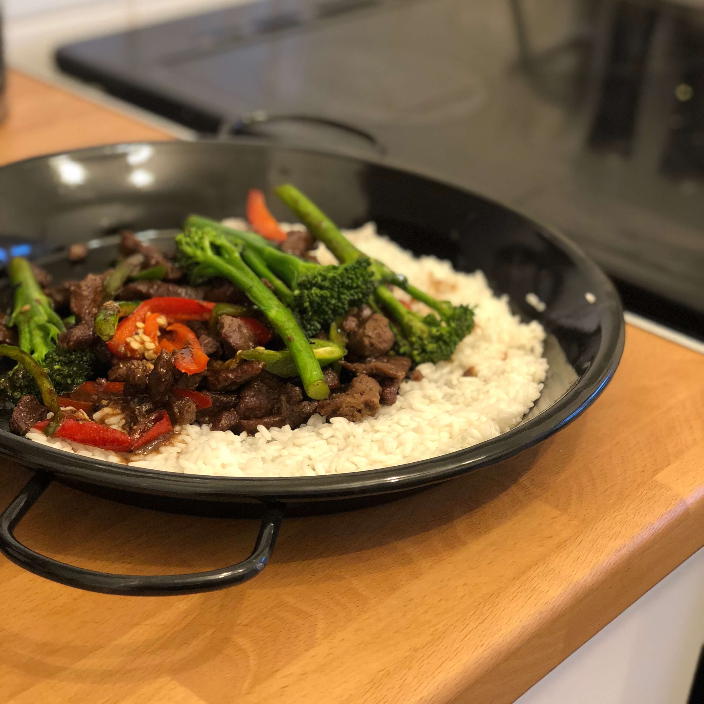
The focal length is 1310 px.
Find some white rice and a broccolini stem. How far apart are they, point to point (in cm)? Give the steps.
White rice: at (400, 424), depth ≈ 63.0 cm
Broccolini stem: at (274, 318), depth ≈ 65.7 cm
Difference across the image ≈ 8.0 cm
Depth difference = 65.7 - 63.0 = 2.7 cm
Total distance = sqrt(difference across the image^2 + depth difference^2) = sqrt(8.0^2 + 2.7^2) = 8.4 cm
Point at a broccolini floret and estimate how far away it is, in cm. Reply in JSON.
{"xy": [403, 320], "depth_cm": 70.1}
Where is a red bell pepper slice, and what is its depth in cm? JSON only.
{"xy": [155, 309], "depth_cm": 67.0}
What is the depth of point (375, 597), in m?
0.58
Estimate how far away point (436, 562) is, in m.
0.59
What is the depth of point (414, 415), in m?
0.64
